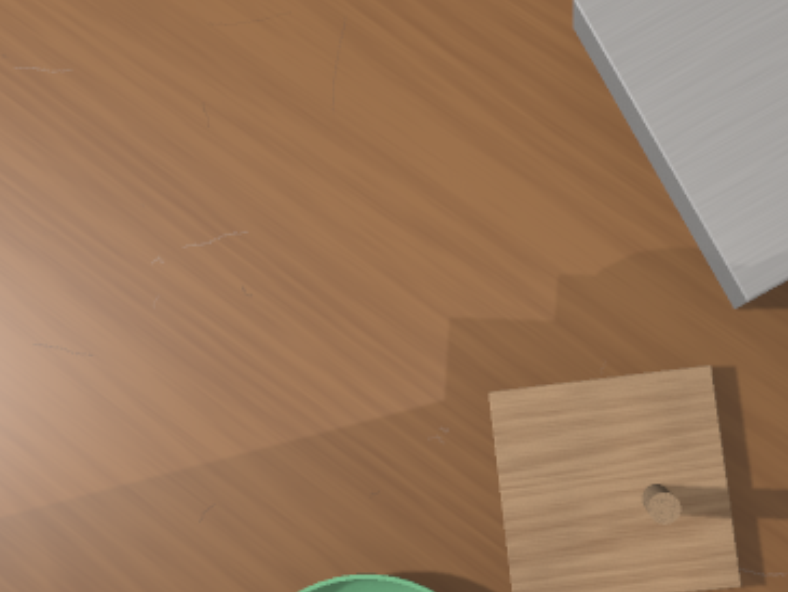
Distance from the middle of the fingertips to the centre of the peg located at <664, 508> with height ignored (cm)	4
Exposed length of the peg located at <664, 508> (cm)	3
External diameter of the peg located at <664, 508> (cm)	1
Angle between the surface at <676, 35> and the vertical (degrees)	90
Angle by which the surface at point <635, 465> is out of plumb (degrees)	90
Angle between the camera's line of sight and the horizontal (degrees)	77
